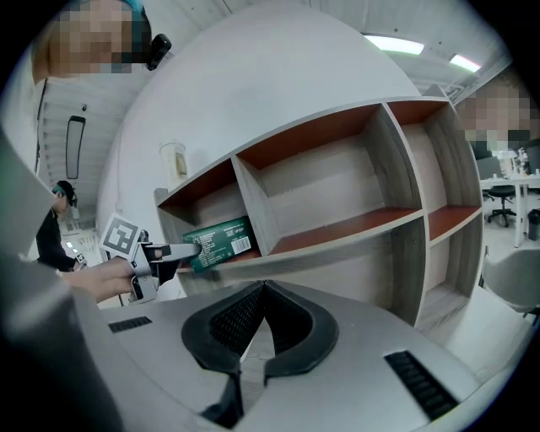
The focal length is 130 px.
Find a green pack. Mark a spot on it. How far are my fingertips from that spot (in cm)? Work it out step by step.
Where the fingertips would meet: pixel (262, 274), depth ≈ 10.7 cm
Green pack: pixel (225, 240), depth ≈ 27.4 cm
Ahead = object depth - fingertip depth = 27.4 - 10.7 = 16.7 cm
Right of the fingertips ≈ -9.3 cm
Down from the fingertips ≈ 0.6 cm
Straight-line distance = sqrt(ahead^2 + right^2 + down^2) = sqrt(16.7^2 + (-9.3)^2 + 0.6^2) = 19.1 cm
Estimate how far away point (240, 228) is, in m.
0.29
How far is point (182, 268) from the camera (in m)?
0.31
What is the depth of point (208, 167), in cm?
24.7
